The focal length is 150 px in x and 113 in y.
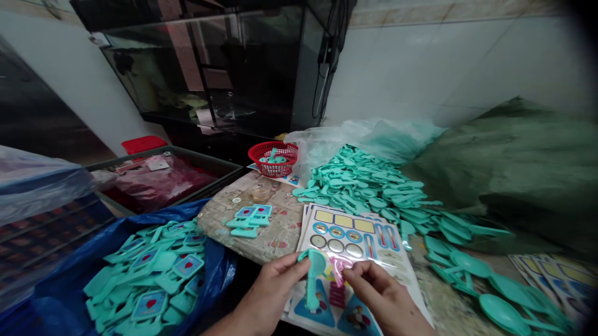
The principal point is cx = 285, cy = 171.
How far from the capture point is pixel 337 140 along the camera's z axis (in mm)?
459

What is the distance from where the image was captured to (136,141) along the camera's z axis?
135.4 cm

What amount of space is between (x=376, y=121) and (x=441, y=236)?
469 millimetres

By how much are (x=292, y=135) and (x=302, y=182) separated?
22.2 cm

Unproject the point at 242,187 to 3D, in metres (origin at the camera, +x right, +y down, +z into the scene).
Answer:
(-0.149, 0.073, 0.508)

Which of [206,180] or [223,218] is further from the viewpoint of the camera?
[206,180]

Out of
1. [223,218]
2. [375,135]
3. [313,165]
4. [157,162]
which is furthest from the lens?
[157,162]

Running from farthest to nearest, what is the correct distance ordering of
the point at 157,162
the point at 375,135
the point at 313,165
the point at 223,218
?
the point at 157,162 → the point at 375,135 → the point at 313,165 → the point at 223,218

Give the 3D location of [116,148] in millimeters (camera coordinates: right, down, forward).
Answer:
(-1650, -298, 1423)

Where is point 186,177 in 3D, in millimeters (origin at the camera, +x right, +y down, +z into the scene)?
(-596, 41, 881)

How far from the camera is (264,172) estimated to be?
1.855ft

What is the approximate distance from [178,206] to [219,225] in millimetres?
224

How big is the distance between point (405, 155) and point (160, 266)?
0.95 meters

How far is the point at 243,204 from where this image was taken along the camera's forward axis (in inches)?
17.18

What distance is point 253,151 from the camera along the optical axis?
51.7cm

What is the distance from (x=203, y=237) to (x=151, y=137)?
1.84 meters

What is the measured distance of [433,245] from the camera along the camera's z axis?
353mm

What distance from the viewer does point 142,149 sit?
1.39 m

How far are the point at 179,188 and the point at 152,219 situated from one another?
0.41 meters

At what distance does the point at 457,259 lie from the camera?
12.36 inches

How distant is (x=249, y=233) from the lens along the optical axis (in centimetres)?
35.0

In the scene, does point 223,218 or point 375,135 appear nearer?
point 223,218
